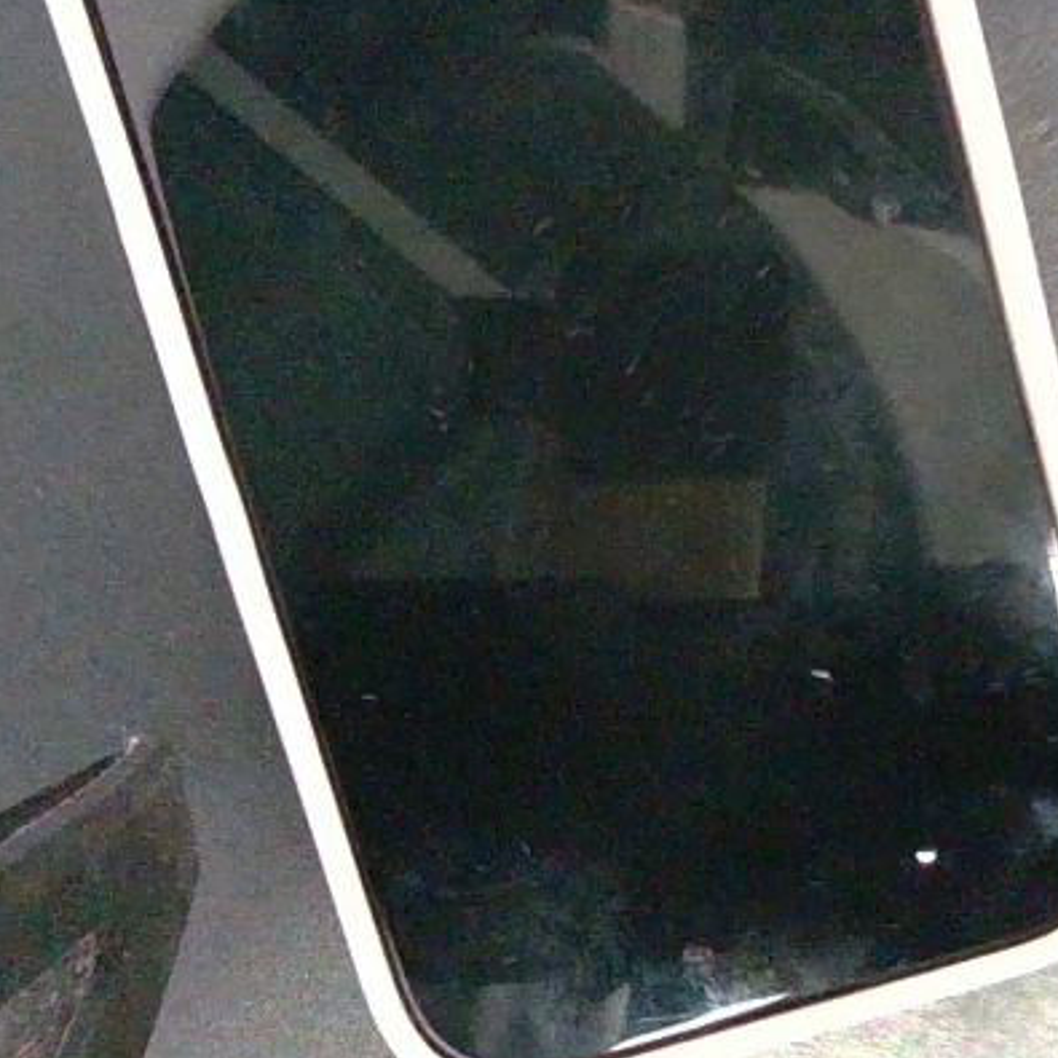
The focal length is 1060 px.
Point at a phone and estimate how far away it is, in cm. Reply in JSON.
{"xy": [569, 212], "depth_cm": 9.7}
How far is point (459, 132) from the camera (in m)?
0.097
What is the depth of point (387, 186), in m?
0.097
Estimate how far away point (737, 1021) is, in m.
0.104
